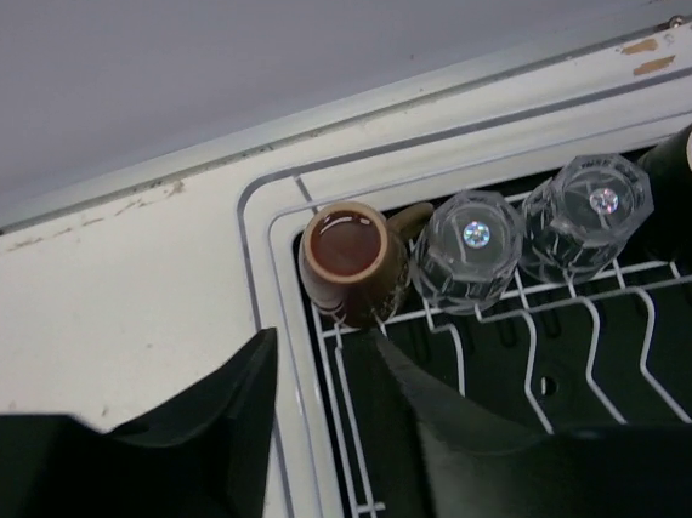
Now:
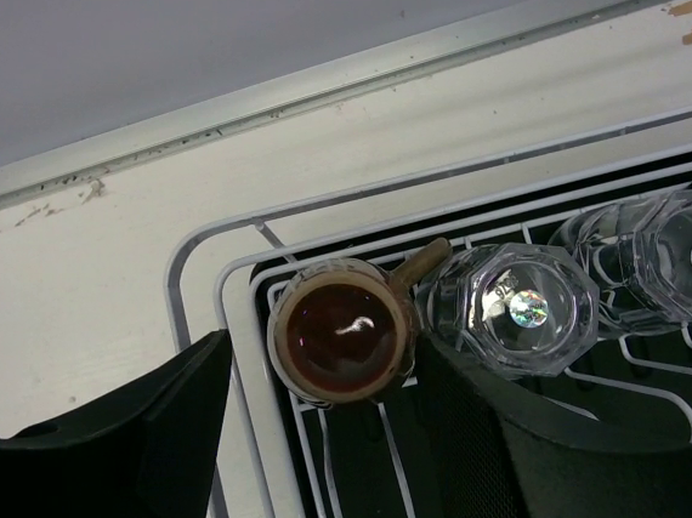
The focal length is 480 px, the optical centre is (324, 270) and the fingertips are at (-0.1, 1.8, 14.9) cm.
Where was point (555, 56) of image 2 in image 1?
[533, 86]
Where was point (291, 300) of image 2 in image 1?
[314, 220]
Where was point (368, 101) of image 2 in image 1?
[386, 121]
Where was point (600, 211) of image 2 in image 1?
[542, 183]
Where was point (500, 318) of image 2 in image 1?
[456, 241]
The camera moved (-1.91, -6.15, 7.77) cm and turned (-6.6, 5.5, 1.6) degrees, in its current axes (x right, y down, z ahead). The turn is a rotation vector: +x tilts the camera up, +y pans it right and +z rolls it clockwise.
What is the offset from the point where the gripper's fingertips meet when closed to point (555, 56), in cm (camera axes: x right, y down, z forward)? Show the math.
Match in image 1: (533, 86)
Lens distortion: small
Without the rotation = (533, 86) rotated by (6.6, -5.5, -1.6) degrees = (484, 22)
Disparity in x = 484 - 555 = -71 px
Pixels from centre = 484 - 324 = 160 px
Depth = (focal length × move right - pixels from centre × move ahead) / disparity = (480 × (-1.91) - 160 × 7.77) / (-71) = (-916.8 - 1243.2) / (-71) = -2160 / (-71) = 30.4 cm
Right of the camera ≈ 14.9 cm
Down from the camera ≈ -13.8 cm
From the fingertips = (right, down, depth) - fingertips = (14.9, -13.8, 30.4) - (-0.1, 1.8, 14.9) = (15.0, -15.6, 15.5) cm
Would the fingertips close on that exact spot? no
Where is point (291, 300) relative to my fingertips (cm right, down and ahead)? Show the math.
Match in image 1: (314, 220)
Lens distortion: small
Without the rotation = (314, 220) rotated by (6.6, -5.5, -1.6) degrees = (265, 164)
Disparity in y = 164 - 300 = -136 px
Pixels from centre = 164 - 270 = -106 px
Depth = (focal length × move down - pixels from centre × move ahead) / disparity = (480 × (-6.15) - (-106) × 7.77) / (-136) = (-2952 - (-823.62)) / (-136) = -2128.38 / (-136) = 15.6 cm
Right of the camera = (x - centre x) × depth / focal length = (291 - 324) × 15.6 / 480 = -1.1 cm
Down from the camera = (y - centre y) × depth / focal length = (300 - 270) × 15.6 / 480 = 1.0 cm
From the fingertips = (right, down, depth) - fingertips = (-1.1, 1.0, 15.6) - (-0.1, 1.8, 14.9) = (-1.0, -0.8, 0.7) cm
Would the fingertips close on that exact spot? maybe
